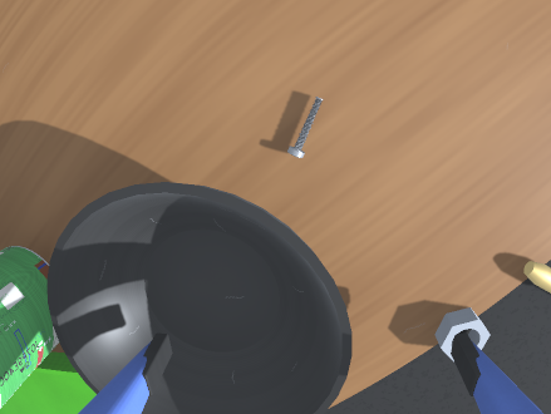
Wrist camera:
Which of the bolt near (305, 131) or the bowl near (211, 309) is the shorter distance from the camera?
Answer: It's the bolt.
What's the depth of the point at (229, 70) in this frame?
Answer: It's roughly 12.9 centimeters from the lens.
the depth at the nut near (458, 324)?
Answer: 13.6 centimeters from the camera.
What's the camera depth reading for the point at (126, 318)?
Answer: About 14.9 centimeters.
